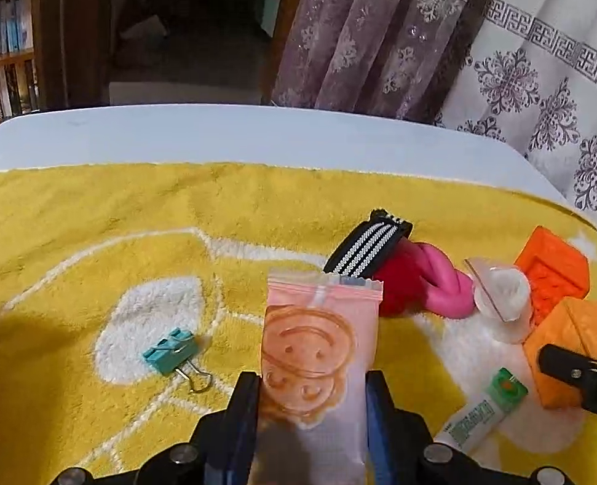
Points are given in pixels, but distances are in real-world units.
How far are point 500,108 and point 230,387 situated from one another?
0.696 m

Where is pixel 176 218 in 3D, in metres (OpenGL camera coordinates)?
(-0.087, 0.018, -0.260)

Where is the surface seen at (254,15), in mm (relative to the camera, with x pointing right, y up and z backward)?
(-482, 2435, -3481)

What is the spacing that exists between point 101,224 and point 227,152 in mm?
146

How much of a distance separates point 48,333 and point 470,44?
2.487 ft

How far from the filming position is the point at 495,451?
0.530ft

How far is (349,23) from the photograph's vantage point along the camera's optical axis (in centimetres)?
56.5

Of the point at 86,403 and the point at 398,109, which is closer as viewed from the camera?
the point at 86,403

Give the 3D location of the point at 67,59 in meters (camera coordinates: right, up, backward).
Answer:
(-0.887, 0.733, -1.136)

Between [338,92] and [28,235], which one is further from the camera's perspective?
[338,92]

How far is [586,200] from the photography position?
42.1cm

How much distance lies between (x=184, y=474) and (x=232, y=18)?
13.971ft

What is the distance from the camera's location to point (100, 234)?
0.235 m

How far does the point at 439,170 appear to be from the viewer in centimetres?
40.7

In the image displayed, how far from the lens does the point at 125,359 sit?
17.1 centimetres

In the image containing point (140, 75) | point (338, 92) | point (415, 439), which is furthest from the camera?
point (140, 75)

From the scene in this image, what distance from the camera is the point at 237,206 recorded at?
28.2 centimetres

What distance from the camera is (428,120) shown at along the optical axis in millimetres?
706

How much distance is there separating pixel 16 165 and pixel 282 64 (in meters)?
0.602

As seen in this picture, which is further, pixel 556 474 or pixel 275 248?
pixel 275 248

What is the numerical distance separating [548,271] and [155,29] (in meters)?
3.096

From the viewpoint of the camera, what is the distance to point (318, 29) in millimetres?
621

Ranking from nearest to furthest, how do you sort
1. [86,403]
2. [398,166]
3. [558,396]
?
1. [86,403]
2. [558,396]
3. [398,166]
